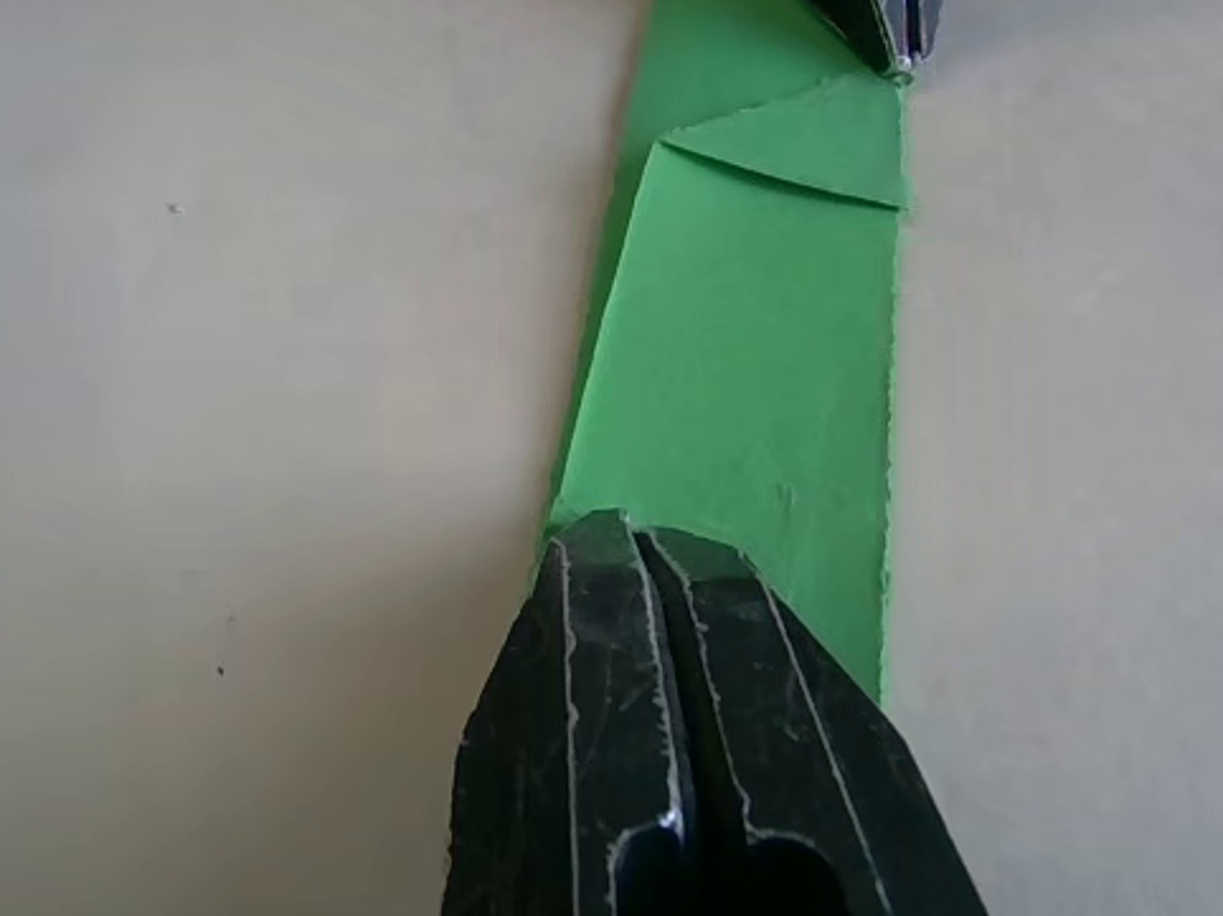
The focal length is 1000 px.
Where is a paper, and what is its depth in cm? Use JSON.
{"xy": [732, 414], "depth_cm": 11.7}
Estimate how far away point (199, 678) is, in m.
0.107
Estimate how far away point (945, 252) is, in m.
0.131
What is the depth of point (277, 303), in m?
0.134
